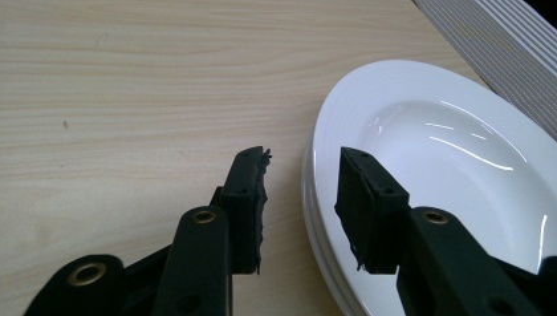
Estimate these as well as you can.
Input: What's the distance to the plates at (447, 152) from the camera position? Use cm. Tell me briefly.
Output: The distance from the camera to the plates at (447, 152) is 21.8 cm.
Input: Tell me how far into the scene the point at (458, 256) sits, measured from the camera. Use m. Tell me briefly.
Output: The distance between the lens and the point at (458, 256) is 0.057 m.
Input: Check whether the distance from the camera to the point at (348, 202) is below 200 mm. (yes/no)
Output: Yes.
